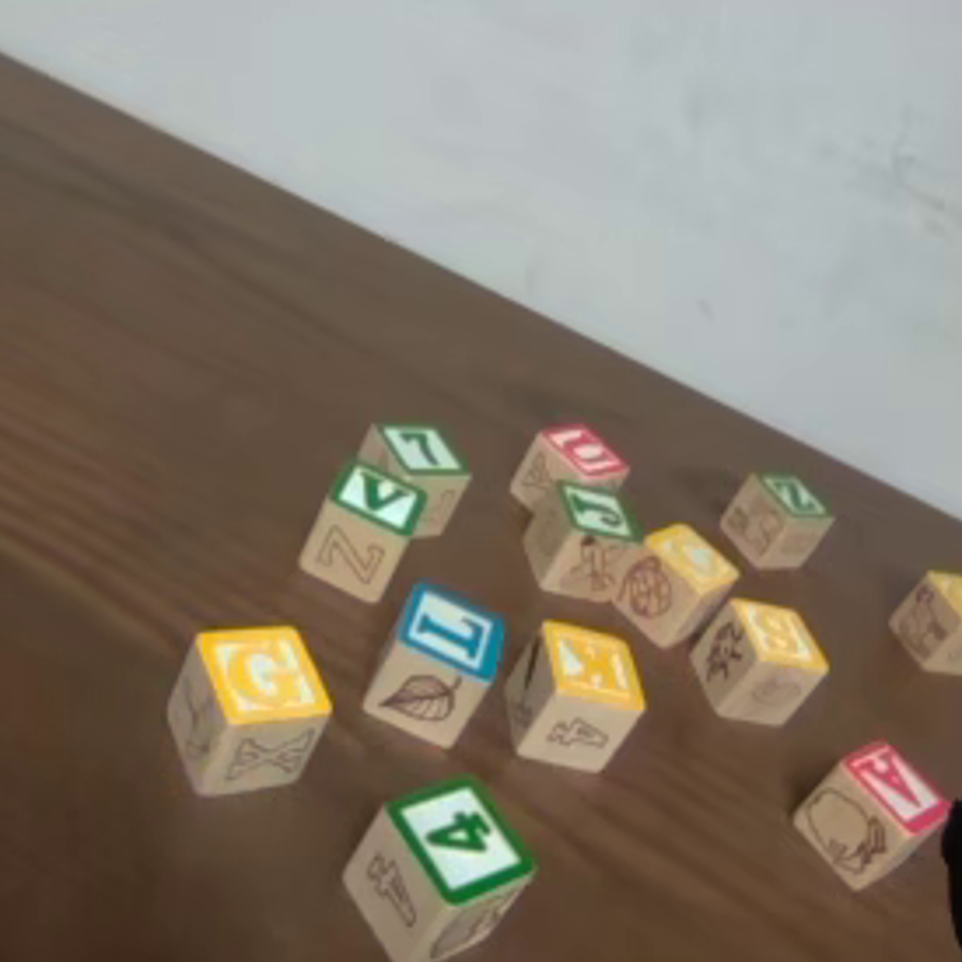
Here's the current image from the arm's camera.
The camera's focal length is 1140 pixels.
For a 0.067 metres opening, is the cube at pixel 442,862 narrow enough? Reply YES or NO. YES.
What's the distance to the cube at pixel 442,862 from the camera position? 0.266 metres.
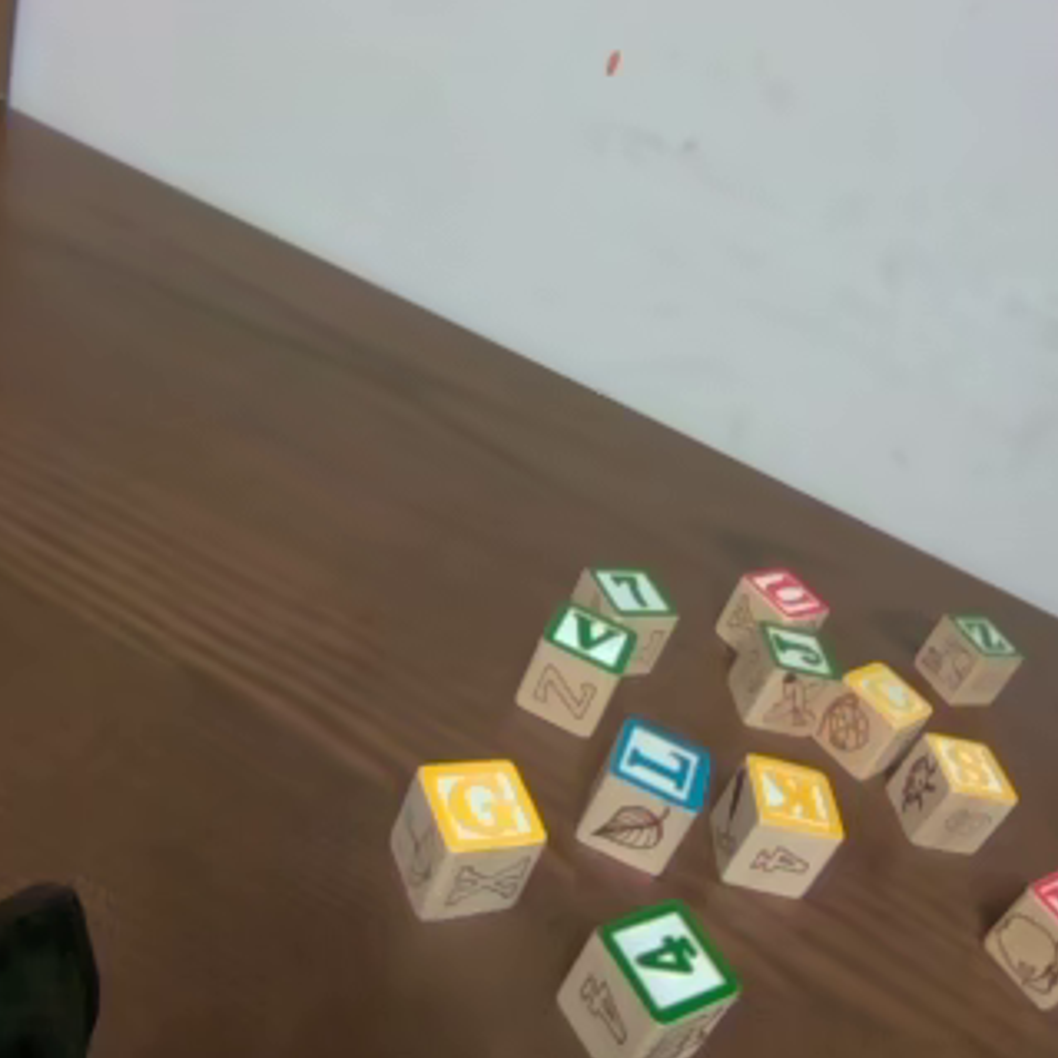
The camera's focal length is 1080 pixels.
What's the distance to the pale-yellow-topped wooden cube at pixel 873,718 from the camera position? 0.408 metres.
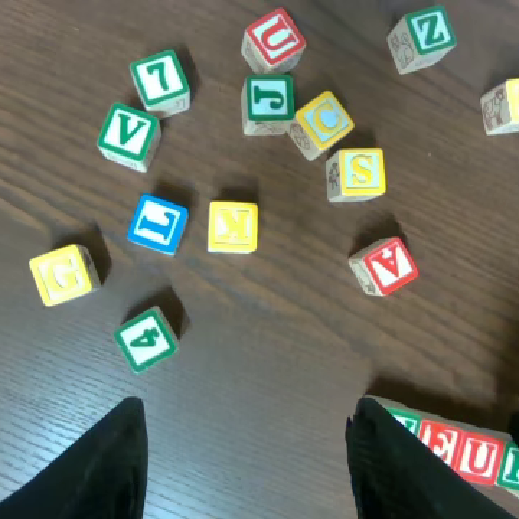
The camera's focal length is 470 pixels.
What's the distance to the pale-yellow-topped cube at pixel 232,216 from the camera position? 0.293 metres.
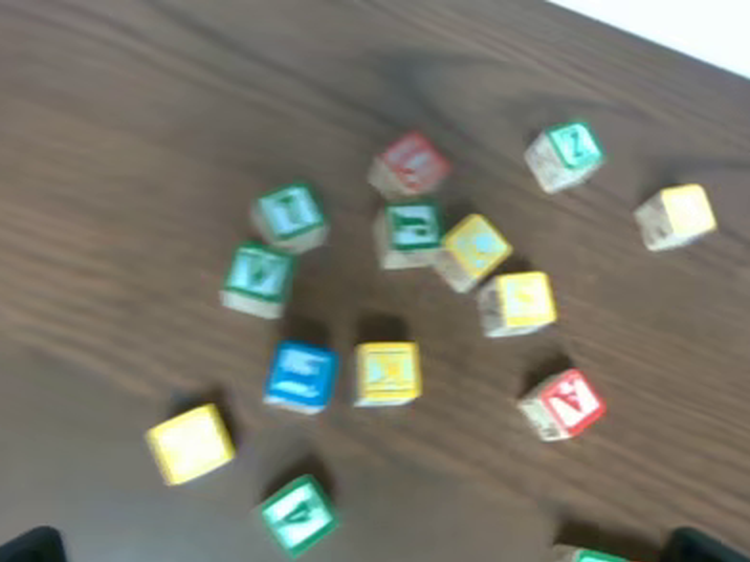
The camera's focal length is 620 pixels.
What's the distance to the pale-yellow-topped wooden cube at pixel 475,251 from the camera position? 0.356 metres.
